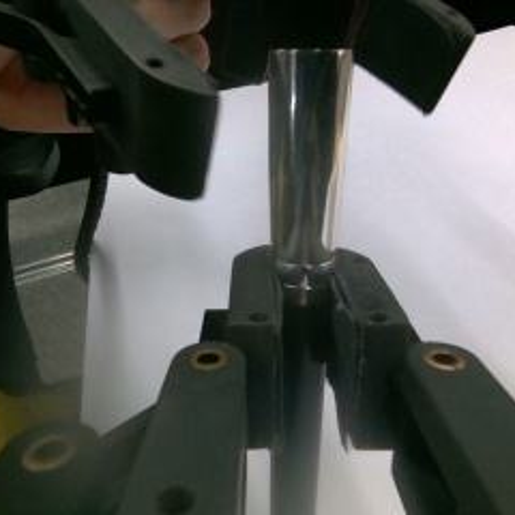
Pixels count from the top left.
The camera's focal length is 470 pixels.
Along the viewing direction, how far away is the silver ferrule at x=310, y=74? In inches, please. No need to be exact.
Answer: It's 3 in away.
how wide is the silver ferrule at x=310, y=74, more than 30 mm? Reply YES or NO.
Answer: NO.
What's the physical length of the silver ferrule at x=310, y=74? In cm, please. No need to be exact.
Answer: I'd put the silver ferrule at x=310, y=74 at 4 cm.
